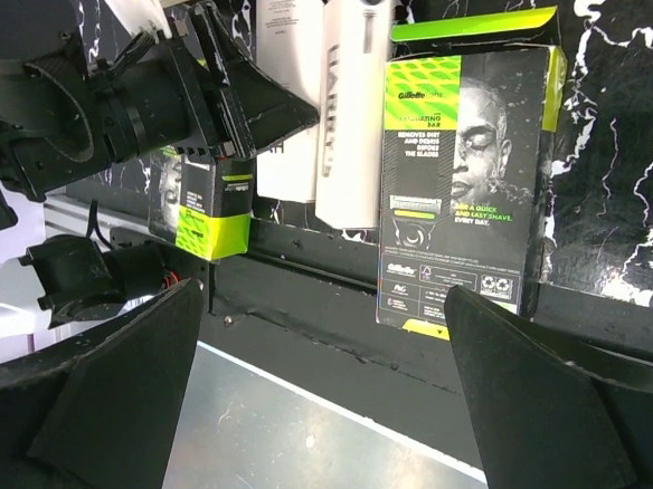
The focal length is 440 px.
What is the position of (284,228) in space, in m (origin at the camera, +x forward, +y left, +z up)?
(0.437, 0.042, 0.016)

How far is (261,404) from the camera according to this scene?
0.484 meters

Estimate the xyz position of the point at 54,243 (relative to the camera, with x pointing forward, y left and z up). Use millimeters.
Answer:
(430, 271, 1)

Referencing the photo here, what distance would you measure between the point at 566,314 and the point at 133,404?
0.291 meters

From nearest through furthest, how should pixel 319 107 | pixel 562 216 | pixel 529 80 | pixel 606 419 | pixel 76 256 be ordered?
pixel 606 419 < pixel 529 80 < pixel 562 216 < pixel 319 107 < pixel 76 256

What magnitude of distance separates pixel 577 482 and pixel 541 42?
9.59 inches

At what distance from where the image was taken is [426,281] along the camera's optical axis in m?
0.292

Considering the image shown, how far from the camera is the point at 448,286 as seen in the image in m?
0.284

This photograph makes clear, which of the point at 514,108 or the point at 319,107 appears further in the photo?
the point at 319,107

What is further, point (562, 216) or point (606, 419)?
point (562, 216)

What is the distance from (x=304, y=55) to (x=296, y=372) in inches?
11.68

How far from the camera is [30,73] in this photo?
196 mm

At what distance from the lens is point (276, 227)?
1.447 feet

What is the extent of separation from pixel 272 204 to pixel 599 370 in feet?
1.213

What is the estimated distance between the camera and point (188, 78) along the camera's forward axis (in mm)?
274

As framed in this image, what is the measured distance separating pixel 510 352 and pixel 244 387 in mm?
442

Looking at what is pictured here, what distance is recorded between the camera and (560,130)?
0.917 feet

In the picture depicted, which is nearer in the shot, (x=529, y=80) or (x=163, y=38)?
(x=529, y=80)

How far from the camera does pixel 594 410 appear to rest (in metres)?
0.068

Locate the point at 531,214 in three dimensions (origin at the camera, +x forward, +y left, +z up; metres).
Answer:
(0.250, -0.117, 0.017)

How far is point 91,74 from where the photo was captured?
0.827 feet

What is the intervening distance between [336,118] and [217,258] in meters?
0.183

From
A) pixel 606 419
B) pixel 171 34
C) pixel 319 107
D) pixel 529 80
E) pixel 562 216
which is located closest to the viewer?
pixel 606 419
